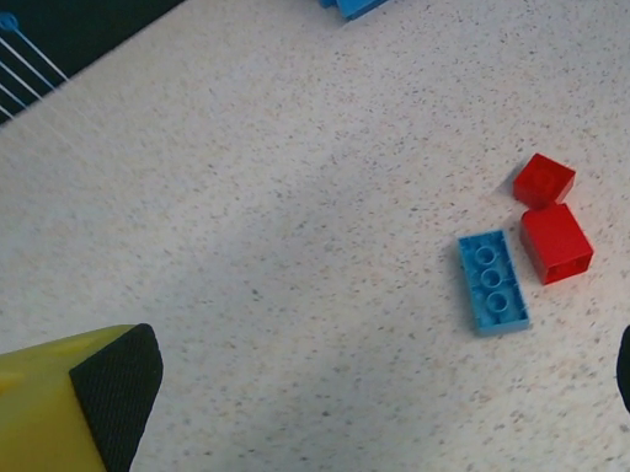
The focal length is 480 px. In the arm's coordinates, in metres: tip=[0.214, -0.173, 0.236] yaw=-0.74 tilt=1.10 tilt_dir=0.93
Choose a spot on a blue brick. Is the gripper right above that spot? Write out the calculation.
Blue brick: pixel (495, 293)
Where the gripper would land: (465, 458)
Gap right in the picture ≈ 0.027 m
Gap up in the picture ≈ 0.089 m
Picture right, in the arm's axes = (cos(yaw), sin(yaw)) = (cos(-0.74), sin(-0.74)) = (0.738, -0.674)
Picture up, in the arm's axes = (-sin(yaw), cos(yaw)) = (0.674, 0.738)
Move = gap right * picture right + gap up * picture up = 0.027 * (0.738, -0.674) + 0.089 * (0.674, 0.738) = (0.080, 0.047) m
Goal = tip + move = (0.214, -0.173) + (0.080, 0.047) = (0.294, -0.126) m
Distance to move = sqrt(0.080^2 + 0.047^2) = 0.093 m
Lined up (within 0.02 m)? 0.093 >= 0.02, so no
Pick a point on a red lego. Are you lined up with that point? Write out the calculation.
Red lego: pixel (558, 247)
Where the gripper would land: (465, 458)
Gap right in the picture ≈ 0.069 m
Gap up in the picture ≈ 0.112 m
Picture right, in the arm's axes = (cos(yaw), sin(yaw)) = (cos(-0.74), sin(-0.74)) = (0.738, -0.674)
Picture up, in the arm's axes = (-sin(yaw), cos(yaw)) = (0.674, 0.738)
Move = gap right * picture right + gap up * picture up = 0.069 * (0.738, -0.674) + 0.112 * (0.674, 0.738) = (0.126, 0.036) m
Goal = tip + move = (0.214, -0.173) + (0.126, 0.036) = (0.340, -0.137) m
Distance to move = sqrt(0.126^2 + 0.036^2) = 0.131 m
Lined up (within 0.02 m)? 0.131 >= 0.02, so no
